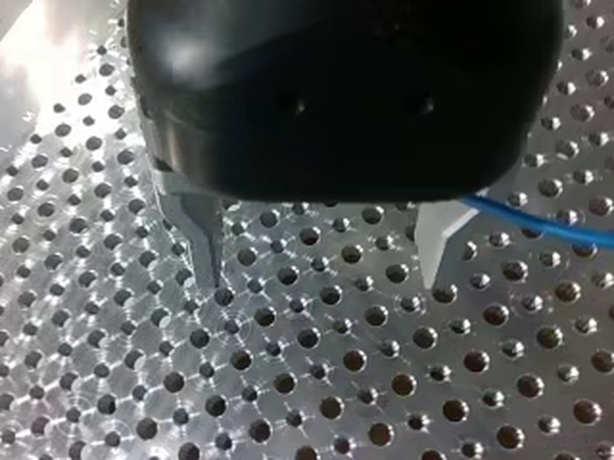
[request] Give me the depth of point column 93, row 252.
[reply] 0.261 meters
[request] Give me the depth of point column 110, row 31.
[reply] 0.316 meters
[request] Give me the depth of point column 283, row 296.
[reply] 0.242 meters
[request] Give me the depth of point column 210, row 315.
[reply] 0.242 meters
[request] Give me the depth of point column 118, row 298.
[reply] 0.251 meters
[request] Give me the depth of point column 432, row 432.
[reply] 0.213 meters
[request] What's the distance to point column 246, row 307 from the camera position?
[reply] 0.241 meters
